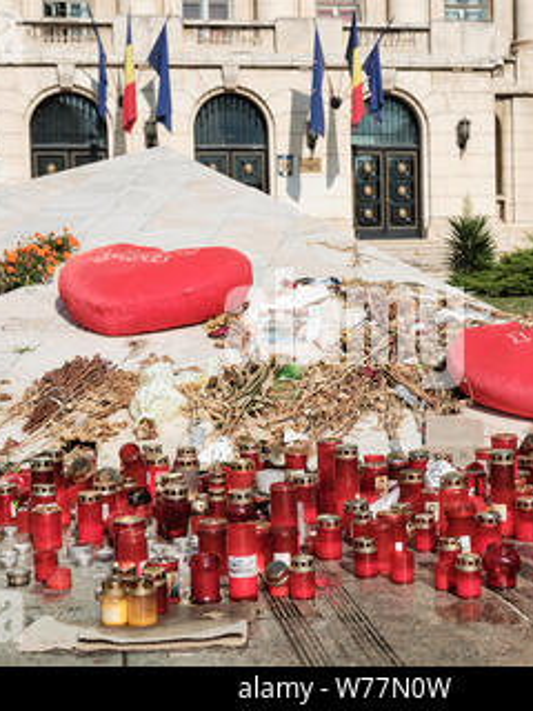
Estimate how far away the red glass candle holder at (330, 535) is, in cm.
552.7
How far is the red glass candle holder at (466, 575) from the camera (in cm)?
486.3
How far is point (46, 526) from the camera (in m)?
5.562
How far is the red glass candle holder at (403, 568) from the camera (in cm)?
514.1
